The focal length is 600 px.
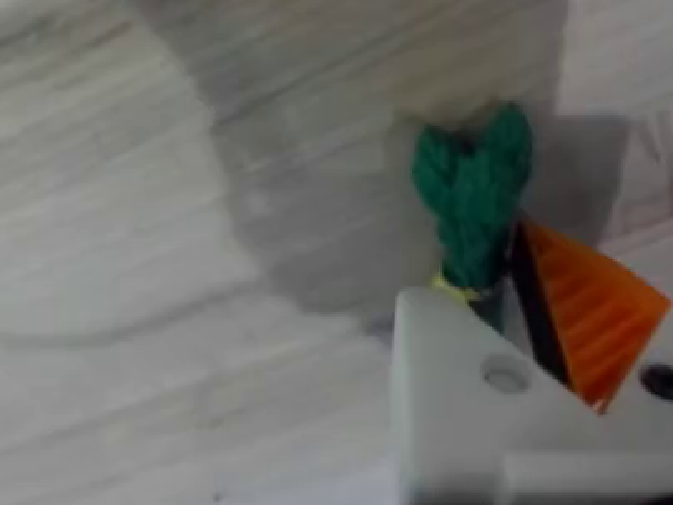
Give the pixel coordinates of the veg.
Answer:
(472, 190)

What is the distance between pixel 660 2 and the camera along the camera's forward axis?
15.8 centimetres

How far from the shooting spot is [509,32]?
0.158m

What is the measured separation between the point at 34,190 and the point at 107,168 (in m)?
0.022

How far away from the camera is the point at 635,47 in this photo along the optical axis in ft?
0.540

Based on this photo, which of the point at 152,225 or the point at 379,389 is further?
the point at 379,389

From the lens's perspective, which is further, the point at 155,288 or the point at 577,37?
the point at 155,288

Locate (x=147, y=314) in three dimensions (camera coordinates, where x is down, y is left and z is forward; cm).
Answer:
(2.0, 6.1, 20.1)

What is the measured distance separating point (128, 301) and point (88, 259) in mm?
19

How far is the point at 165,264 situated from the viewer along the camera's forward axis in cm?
19.0

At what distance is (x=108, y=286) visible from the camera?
19.3cm

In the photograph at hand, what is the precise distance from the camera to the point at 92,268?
188mm

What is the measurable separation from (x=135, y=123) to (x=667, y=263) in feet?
0.601

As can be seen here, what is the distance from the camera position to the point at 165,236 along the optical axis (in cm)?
18.4

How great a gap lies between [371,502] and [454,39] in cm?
20.5

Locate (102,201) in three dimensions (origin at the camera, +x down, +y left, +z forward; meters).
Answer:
(-0.014, 0.067, 0.176)

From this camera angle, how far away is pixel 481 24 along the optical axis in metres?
0.156

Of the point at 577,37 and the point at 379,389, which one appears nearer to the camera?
the point at 577,37
